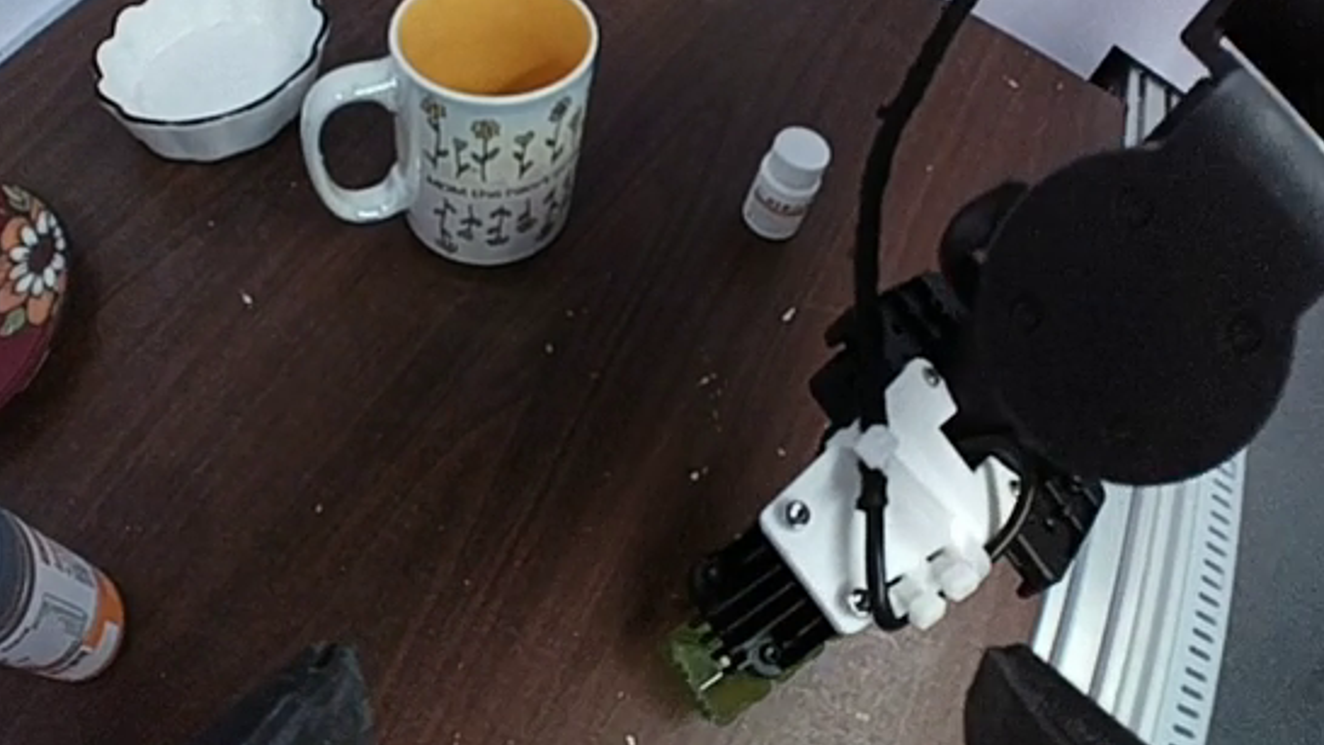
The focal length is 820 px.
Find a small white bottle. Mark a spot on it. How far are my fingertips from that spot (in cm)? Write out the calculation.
Where the fingertips would meet: pixel (671, 700), depth: about 9.3 cm
Small white bottle: pixel (786, 183), depth: about 41.0 cm
Forward = object depth - fingertip depth = 41.0 - 9.3 = 31.7 cm
Right of the fingertips: about 6.2 cm
Down from the fingertips: about -10.0 cm
Total distance = sqrt(forward^2 + right^2 + down^2) = sqrt(31.7^2 + 6.2^2 + (-10.0)^2) = 33.8 cm
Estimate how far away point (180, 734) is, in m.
0.25
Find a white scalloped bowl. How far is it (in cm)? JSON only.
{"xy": [212, 59], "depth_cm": 42.5}
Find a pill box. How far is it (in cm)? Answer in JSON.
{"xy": [731, 695], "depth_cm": 29.3}
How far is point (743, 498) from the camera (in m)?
0.36
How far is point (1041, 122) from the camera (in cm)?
56.0
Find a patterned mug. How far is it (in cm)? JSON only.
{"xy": [491, 105], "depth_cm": 30.2}
